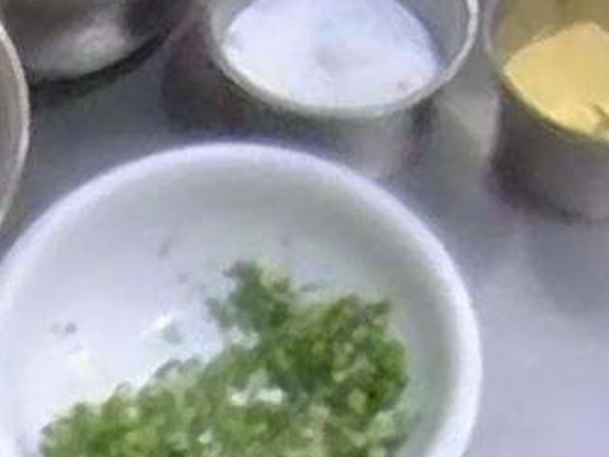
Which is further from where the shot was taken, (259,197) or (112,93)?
(112,93)

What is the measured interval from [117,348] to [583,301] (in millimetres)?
261

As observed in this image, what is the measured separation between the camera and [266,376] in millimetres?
751

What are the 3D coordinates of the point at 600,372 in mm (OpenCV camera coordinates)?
(162, 79, 790)

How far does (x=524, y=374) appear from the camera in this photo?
787mm

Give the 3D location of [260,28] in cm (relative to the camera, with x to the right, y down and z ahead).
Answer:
(-2.6, -11.7, 84.8)

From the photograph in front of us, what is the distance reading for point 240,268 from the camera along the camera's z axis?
2.593ft

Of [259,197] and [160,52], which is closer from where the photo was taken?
[259,197]

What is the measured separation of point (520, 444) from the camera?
77.4cm

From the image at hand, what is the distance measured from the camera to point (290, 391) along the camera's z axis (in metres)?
0.74

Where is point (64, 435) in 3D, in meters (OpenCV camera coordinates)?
(-0.121, 0.104, 0.725)

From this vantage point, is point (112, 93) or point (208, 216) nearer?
point (208, 216)

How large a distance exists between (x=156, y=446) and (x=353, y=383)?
106 mm

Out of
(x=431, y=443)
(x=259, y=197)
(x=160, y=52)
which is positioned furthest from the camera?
(x=160, y=52)

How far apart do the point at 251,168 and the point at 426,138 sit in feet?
0.37

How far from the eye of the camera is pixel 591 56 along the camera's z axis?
2.774 ft

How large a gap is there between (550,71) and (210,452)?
0.969 ft

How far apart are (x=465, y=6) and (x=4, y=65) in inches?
10.09

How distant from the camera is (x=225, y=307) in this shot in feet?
2.57

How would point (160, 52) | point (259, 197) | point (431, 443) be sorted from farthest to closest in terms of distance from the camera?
point (160, 52) → point (259, 197) → point (431, 443)

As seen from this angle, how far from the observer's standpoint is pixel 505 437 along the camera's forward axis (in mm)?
777

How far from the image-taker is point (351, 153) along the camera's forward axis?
0.82 metres

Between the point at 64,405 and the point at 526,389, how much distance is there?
0.25 meters
